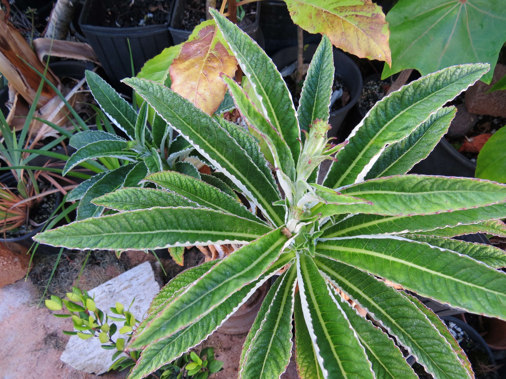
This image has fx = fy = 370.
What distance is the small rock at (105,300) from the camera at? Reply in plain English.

0.560 metres from the camera.

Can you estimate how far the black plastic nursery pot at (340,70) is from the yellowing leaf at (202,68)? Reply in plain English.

About 0.361 metres apart.

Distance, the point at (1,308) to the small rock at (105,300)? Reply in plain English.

Just about 0.167 metres.

